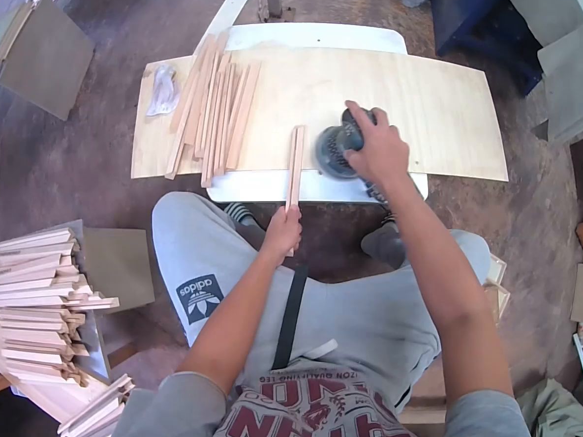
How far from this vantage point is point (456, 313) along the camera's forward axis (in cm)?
32.0

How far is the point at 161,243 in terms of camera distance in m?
0.535

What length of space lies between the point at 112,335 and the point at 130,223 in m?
0.479

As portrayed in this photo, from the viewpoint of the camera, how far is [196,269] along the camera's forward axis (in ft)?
1.703

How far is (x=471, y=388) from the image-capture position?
24.1 centimetres

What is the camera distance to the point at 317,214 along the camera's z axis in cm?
107.6

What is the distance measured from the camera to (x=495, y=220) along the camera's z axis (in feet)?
3.611

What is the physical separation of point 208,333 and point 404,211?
1.090 ft

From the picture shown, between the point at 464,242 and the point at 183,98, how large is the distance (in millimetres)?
704

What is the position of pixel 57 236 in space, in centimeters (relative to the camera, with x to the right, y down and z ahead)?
(-56.9, 3.0, 57.5)

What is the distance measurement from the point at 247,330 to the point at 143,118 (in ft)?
1.870

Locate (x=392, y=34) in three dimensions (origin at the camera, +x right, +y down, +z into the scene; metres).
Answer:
(0.285, -0.522, 0.701)

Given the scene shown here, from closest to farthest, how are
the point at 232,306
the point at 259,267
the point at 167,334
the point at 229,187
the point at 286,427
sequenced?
the point at 286,427
the point at 232,306
the point at 259,267
the point at 229,187
the point at 167,334

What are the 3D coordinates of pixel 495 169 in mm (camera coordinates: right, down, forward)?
(537, -141, 659)

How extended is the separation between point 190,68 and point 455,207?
3.459 ft

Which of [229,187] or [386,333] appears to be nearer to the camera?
[386,333]

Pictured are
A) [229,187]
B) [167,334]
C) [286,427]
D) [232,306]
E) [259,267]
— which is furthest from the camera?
[167,334]

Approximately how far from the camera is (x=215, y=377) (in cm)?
35.8

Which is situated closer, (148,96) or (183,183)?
(148,96)

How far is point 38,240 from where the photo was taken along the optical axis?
1.878 feet

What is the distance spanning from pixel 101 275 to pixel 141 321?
26.0 centimetres

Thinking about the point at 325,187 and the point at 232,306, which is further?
the point at 325,187

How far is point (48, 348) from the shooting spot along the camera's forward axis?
49.0 centimetres
